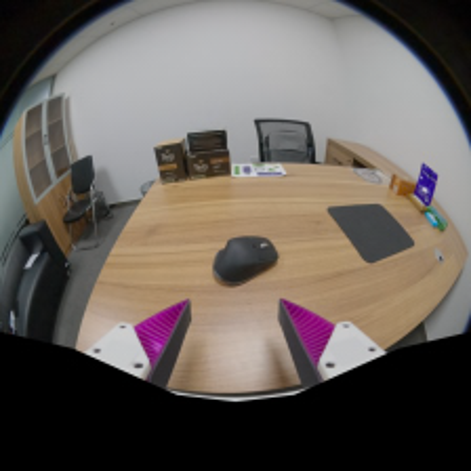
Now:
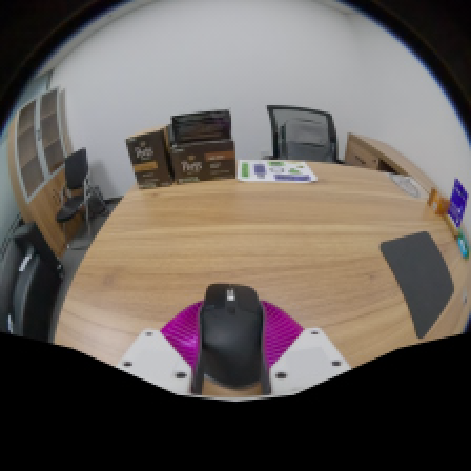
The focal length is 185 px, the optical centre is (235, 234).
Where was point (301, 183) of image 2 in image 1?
[275, 177]
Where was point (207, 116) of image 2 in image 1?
[211, 134]
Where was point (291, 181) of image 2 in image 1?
[268, 176]
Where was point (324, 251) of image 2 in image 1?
[285, 210]
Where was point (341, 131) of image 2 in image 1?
[320, 137]
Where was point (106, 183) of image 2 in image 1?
[110, 190]
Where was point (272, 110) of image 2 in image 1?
[258, 123]
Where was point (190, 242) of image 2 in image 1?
[204, 209]
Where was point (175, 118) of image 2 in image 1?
[189, 134]
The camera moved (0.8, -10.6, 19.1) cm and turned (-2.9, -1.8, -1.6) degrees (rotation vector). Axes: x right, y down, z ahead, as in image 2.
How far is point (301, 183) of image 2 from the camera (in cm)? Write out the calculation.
Match in image 1: (275, 177)
Lens distortion: too large to triangulate
Estimated depth: about 40.8 cm
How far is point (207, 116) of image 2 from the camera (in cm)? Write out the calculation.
Match in image 1: (211, 134)
Lens distortion: too large to triangulate
Estimated depth: about 33.5 cm
